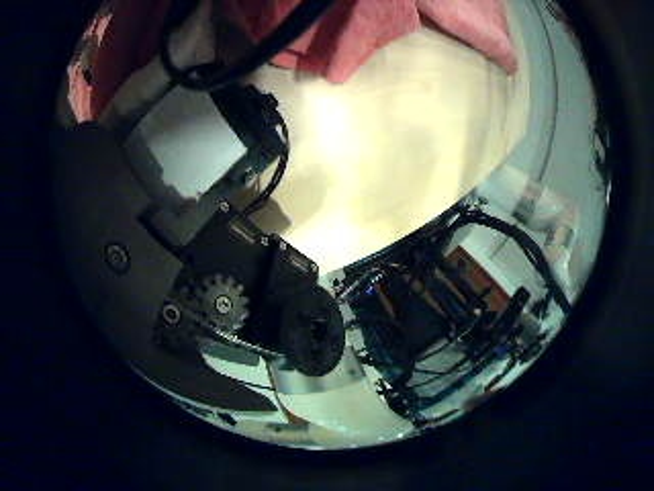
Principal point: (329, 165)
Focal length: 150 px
Q1. How far from the camera would you say the point at [375, 228] is in inches? Leave out the unit.
A1. 5.2

Q2. i need the depth for the point at [285, 207]
[inches] Leave out the unit.
A2. 3.7

Q3. Estimate the real-world distance between the point at [448, 185] and the point at [375, 228]. [inches] Leave out the unit.
A3. 4.1

Q4. Which lies at a shorter distance from the camera: the point at [293, 224] or the point at [428, 172]?
A4. point at [293, 224]

Q5. How far from the point at [293, 224] is the point at [252, 197] in inches? Leave out the unit.
A5. 1.4

